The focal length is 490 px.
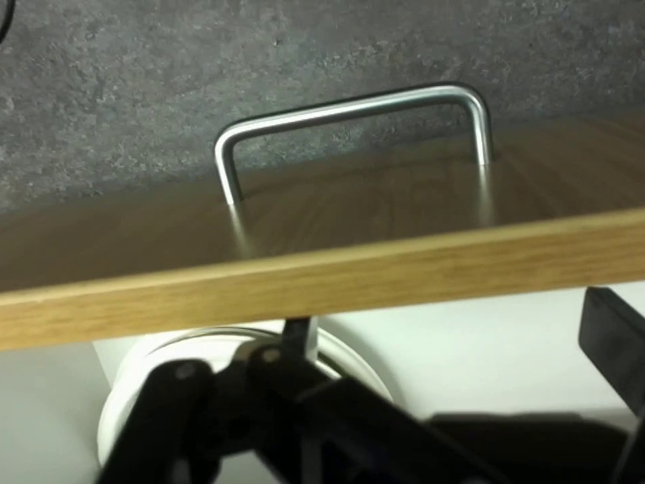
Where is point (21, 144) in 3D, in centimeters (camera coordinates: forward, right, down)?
(107.1, -63.0, -20.4)

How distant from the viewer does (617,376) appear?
133 millimetres

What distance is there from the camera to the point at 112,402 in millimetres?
296

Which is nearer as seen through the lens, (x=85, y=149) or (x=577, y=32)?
(x=577, y=32)

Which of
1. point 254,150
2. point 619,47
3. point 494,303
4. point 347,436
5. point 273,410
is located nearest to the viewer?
point 347,436

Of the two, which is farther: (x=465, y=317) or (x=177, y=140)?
(x=177, y=140)

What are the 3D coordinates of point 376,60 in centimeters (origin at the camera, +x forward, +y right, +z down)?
(90.9, 10.1, -33.7)

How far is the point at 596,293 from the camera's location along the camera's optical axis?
0.142 metres

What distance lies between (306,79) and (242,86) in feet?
0.409

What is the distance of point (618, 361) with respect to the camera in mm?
133

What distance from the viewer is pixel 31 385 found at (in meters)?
0.268

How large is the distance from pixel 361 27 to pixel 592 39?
0.401 m

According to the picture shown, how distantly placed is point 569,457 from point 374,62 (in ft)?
2.982

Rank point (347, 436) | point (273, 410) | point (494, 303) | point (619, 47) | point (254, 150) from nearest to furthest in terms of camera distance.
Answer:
point (347, 436)
point (273, 410)
point (494, 303)
point (619, 47)
point (254, 150)

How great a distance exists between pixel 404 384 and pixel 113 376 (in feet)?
0.608

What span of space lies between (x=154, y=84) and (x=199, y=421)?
0.998 meters

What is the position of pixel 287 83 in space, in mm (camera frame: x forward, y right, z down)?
(949, -67, -304)

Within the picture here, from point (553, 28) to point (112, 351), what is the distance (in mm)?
862

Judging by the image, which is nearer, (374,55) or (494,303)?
(494,303)

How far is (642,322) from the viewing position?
125mm

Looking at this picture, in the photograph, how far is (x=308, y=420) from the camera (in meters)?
0.092

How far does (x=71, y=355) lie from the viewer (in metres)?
0.299

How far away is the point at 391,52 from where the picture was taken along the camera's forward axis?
900 mm
